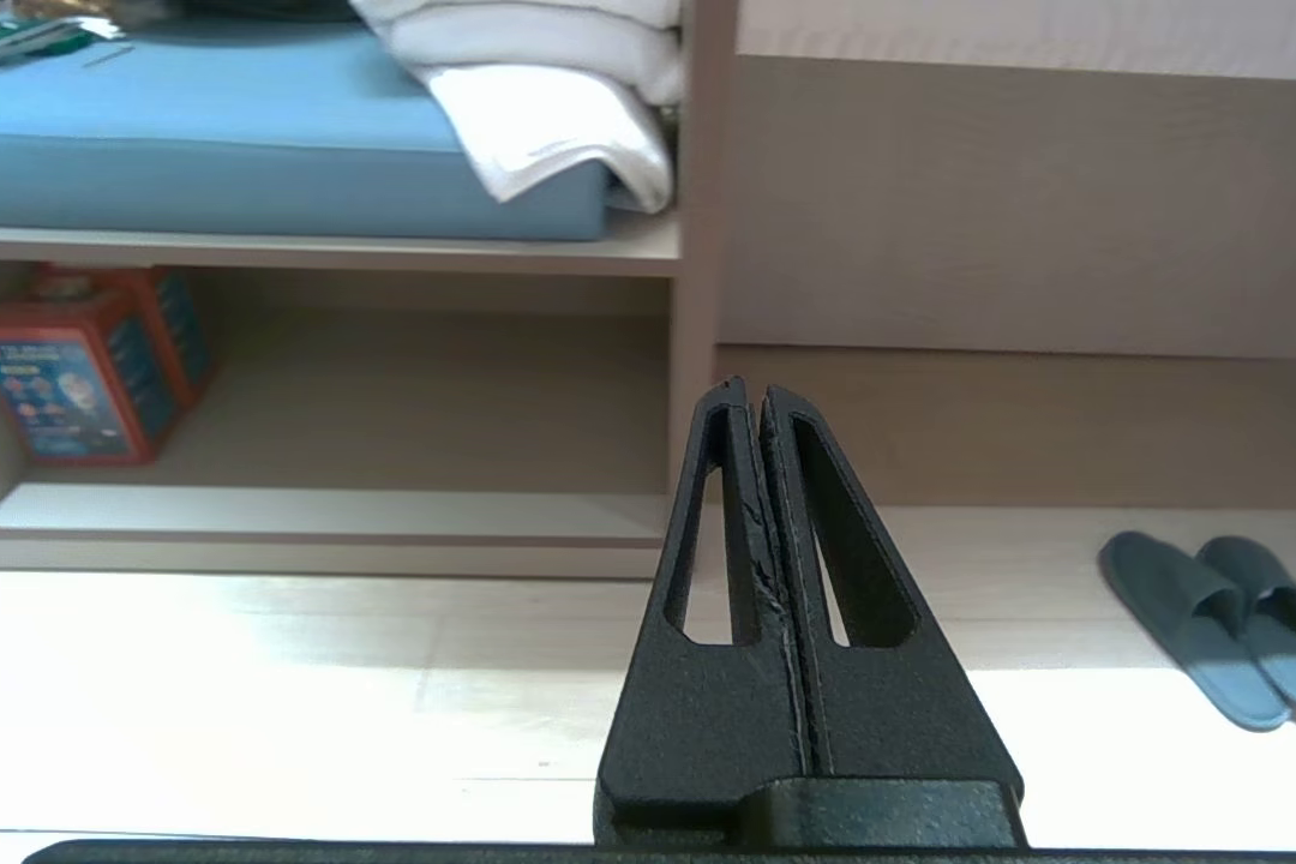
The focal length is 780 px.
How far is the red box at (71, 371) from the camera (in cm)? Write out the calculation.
Physical size ~ 19.9 cm
Endpoints: (42, 299), (109, 463)
Apparent size = sqrt((109 - 42)**2 + (463 - 299)**2) = 177 px
Distance = focal length * physical size / apparent size = 780 * 19.9 / 177 = 87.7 cm
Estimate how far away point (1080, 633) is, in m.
0.909
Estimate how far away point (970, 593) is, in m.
0.949
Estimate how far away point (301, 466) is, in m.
0.952
